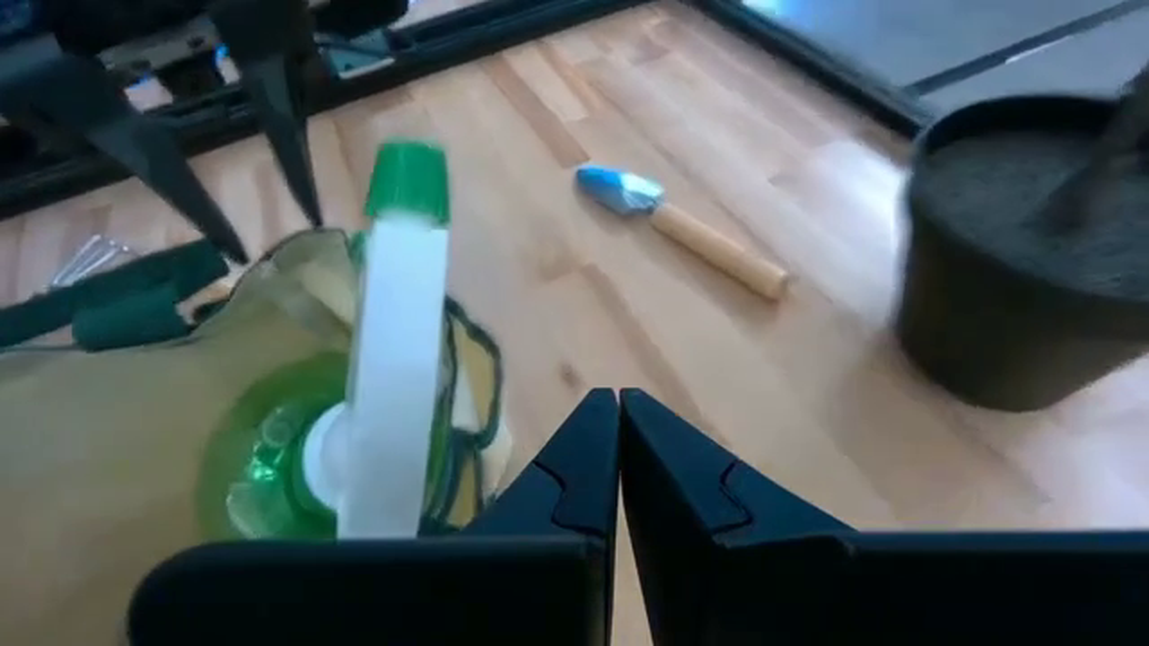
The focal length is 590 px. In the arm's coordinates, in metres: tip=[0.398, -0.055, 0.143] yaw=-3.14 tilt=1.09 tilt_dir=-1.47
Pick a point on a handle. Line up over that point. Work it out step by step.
Handle: pixel (751, 270)
Where the gripper would land: (672, 630)
Gap right in the image ≈ 0.063 m
Gap up in the image ≈ 0.175 m
Image right, in the arm's axes = (cos(yaw), sin(yaw)) = (cos(-3.14), sin(-3.14)) = (-1.000, -0.002)
Image up, in the arm's axes = (-sin(yaw), cos(yaw)) = (0.002, -1.000)
Move = gap right × image right + gap up × image up = 0.063 × (-1.000, -0.002) + 0.175 × (0.002, -1.000) = (-0.063, -0.175) m
Target = tip + move = (0.398, -0.055) + (-0.063, -0.175) = (0.335, -0.230) m
Distance to move = √((-0.063)² + (-0.175)²) = 0.186 m
Lined up before moving (within 0.02 m)? 0.186 ≥ 0.02, so no
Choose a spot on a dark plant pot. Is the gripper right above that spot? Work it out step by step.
Dark plant pot: pixel (1011, 338)
Where the gripper would land: (672, 630)
Gap right in the image ≈ 0.140 m
Gap up in the image ≈ 0.082 m
Image right, in the arm's axes = (cos(yaw), sin(yaw)) = (cos(-3.14), sin(-3.14)) = (-1.000, -0.002)
Image up, in the arm's axes = (-sin(yaw), cos(yaw)) = (0.002, -1.000)
Move = gap right × image right + gap up × image up = 0.140 × (-1.000, -0.002) + 0.082 × (0.002, -1.000) = (-0.140, -0.082) m
Target = tip + move = (0.398, -0.055) + (-0.140, -0.082) = (0.258, -0.137) m
Distance to move = √((-0.140)² + (-0.082)²) = 0.162 m
Lined up (within 0.02 m)? 0.162 ≥ 0.02, so no
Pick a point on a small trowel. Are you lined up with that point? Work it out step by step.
Small trowel: pixel (623, 191)
Where the gripper would land: (672, 630)
Gap right in the image ≈ -0.002 m
Gap up in the image ≈ 0.253 m
Image right, in the arm's axes = (cos(yaw), sin(yaw)) = (cos(-3.14), sin(-3.14)) = (-1.000, -0.002)
Image up, in the arm's axes = (-sin(yaw), cos(yaw)) = (0.002, -1.000)
Move = gap right × image right + gap up × image up = -0.002 × (-1.000, -0.002) + 0.253 × (0.002, -1.000) = (0.003, -0.253) m
Target = tip + move = (0.398, -0.055) + (0.003, -0.253) = (0.401, -0.308) m
Distance to move = √(0.003² + (-0.253)²) = 0.253 m
Lined up (within 0.02 m)? 0.253 ≥ 0.02, so no
